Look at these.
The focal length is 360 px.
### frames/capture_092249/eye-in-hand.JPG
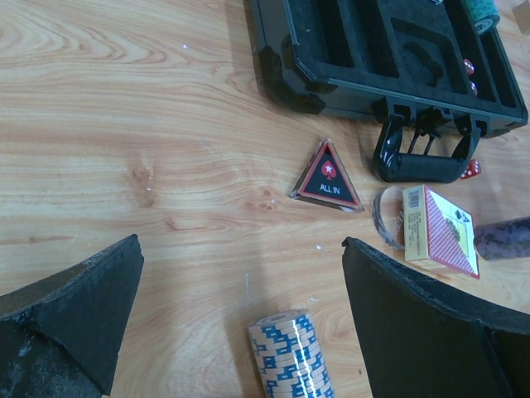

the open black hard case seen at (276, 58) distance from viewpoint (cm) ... 26.5
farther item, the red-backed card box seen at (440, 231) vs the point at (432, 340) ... red-backed card box seen at (440, 231)
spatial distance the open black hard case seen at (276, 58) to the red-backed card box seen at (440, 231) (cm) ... 19.8
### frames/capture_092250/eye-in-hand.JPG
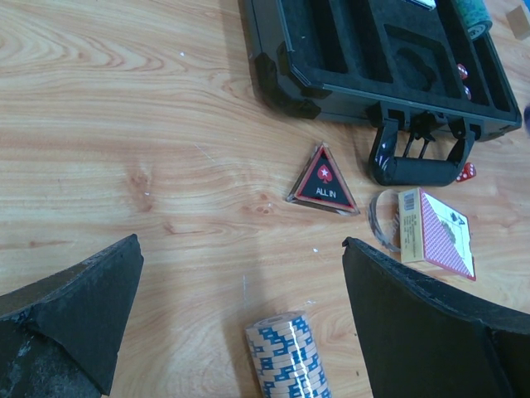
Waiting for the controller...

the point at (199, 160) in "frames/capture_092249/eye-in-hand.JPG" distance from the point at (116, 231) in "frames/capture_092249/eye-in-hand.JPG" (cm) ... 7.4
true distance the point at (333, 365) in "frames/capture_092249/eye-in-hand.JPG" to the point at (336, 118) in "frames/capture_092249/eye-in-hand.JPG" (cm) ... 20.8
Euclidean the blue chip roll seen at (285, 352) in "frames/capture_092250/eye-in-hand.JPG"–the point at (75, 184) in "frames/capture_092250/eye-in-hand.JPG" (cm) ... 15.6
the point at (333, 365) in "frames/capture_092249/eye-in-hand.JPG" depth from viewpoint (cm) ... 25.4
